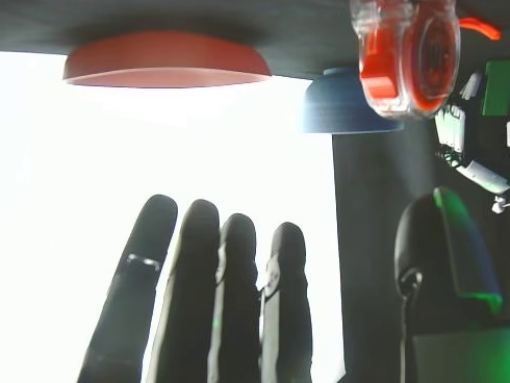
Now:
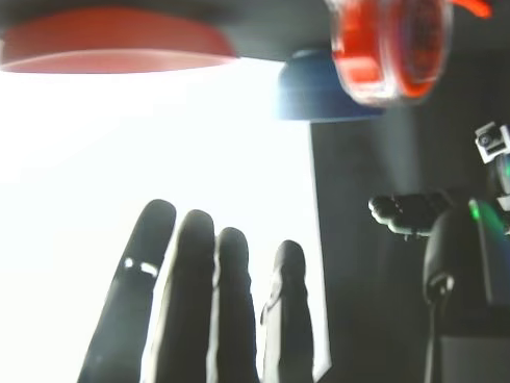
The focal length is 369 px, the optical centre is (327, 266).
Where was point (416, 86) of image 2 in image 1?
[430, 102]
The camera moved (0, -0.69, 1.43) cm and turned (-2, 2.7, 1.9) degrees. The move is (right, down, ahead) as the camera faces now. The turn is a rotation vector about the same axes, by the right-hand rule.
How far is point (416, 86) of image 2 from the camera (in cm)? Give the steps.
Match in image 1: (430, 102)
Lens distortion: too large to triangulate
Estimated depth ~ 11.4 cm
